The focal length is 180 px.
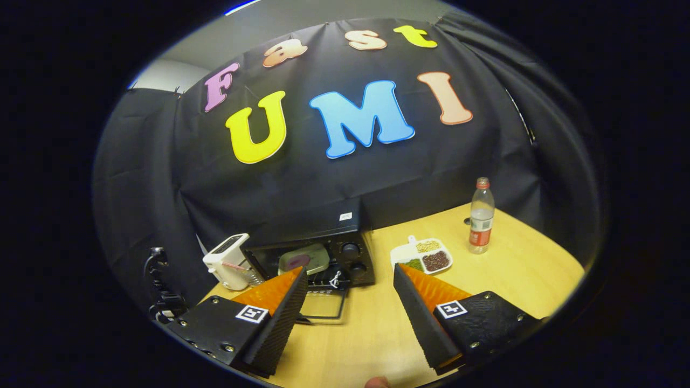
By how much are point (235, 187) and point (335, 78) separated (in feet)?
2.22

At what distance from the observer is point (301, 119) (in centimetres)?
56.8

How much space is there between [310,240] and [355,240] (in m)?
0.10

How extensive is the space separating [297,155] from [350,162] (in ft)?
0.66

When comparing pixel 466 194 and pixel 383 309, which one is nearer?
pixel 383 309

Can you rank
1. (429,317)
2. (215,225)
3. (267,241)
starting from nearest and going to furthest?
(429,317)
(267,241)
(215,225)

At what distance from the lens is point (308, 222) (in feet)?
1.51

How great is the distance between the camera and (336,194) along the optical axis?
63.7cm

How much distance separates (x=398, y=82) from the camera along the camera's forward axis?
50.0 cm

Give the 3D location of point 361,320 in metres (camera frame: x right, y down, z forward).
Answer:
(0.031, 0.291, 0.271)

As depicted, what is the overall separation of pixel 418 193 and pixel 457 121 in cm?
37.9

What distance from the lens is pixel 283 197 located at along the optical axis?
0.66 m

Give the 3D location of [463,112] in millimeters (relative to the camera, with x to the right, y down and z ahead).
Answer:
(477, -397, 497)

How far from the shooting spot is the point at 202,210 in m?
0.70

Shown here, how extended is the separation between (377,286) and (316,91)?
75.8 cm

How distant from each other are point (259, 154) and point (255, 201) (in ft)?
0.74

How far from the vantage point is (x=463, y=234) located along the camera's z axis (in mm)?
447

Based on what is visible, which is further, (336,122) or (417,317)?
(336,122)

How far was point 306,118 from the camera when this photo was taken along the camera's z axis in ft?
1.85

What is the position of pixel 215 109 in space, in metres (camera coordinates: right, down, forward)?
(-0.667, -0.513, 0.563)

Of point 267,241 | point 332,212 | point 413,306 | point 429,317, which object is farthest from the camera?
point 332,212

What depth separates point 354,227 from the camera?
1.150 feet

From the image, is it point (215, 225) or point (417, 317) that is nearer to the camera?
point (417, 317)
